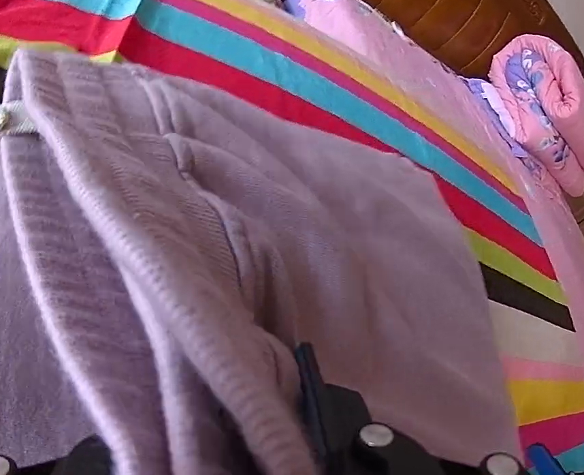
(1) between the surface at x=206, y=426 and the surface at x=406, y=58 which is further from camera
Solution: surface at x=406, y=58
(2) Could you estimate how much farther the surface at x=580, y=240 is from the camera than the lilac pants at x=185, y=242 (inches)? Round it.
Solution: 60
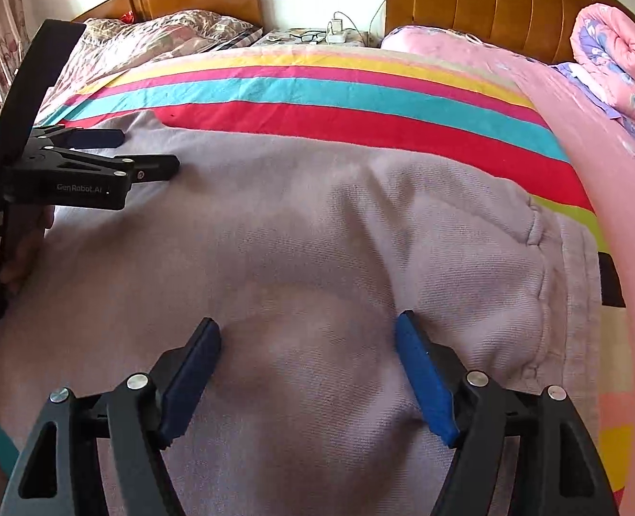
(3) between the surface at x=466, y=138 and the pants at x=307, y=229 which is further from camera
Solution: surface at x=466, y=138
(4) Could you estimate how much farther the surface at x=403, y=6 is from the camera than the surface at x=476, y=341 (inches)? Round it.
Solution: 31
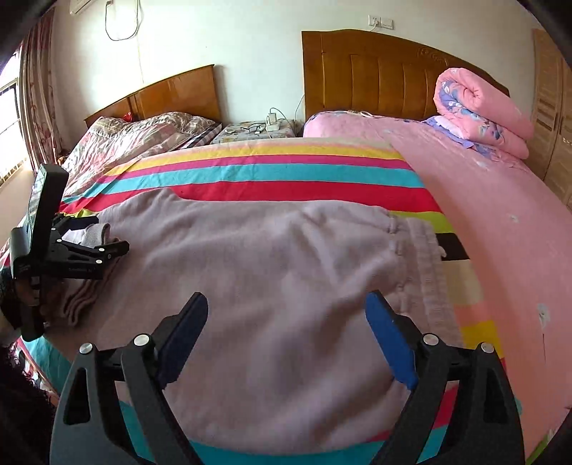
(5) between the nightstand at x=250, y=131 and the striped sheet at x=272, y=168 which is further from camera
Solution: nightstand
(6) Could you estimate how much farther the surface at x=333, y=197 is from the camera than the surface at x=364, y=276 (inches)? Round it.
Solution: 5
